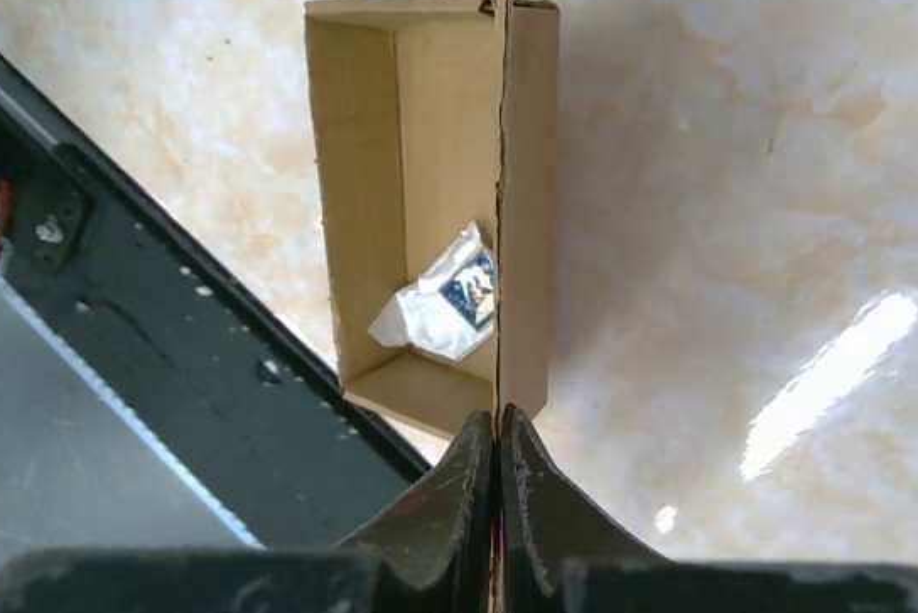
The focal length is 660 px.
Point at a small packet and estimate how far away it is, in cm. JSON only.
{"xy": [442, 314], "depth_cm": 33.7}
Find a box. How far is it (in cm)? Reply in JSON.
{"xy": [432, 90], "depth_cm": 30.7}
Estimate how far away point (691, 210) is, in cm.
30.8
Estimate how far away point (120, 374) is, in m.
0.448
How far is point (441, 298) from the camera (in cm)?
33.4
